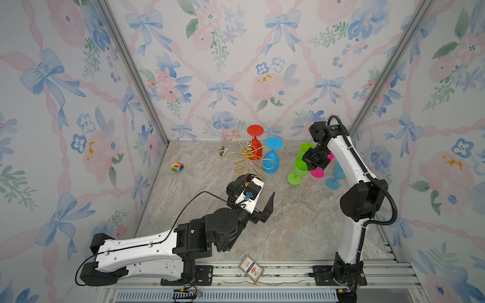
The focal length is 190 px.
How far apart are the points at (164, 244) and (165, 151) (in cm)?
91.7
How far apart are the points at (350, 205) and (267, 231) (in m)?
0.427
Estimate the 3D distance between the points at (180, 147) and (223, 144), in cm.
27.7
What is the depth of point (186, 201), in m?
0.966
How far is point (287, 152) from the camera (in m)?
1.182
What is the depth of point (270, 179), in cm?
105.8
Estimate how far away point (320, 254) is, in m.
0.814
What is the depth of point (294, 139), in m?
1.259
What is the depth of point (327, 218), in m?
0.912
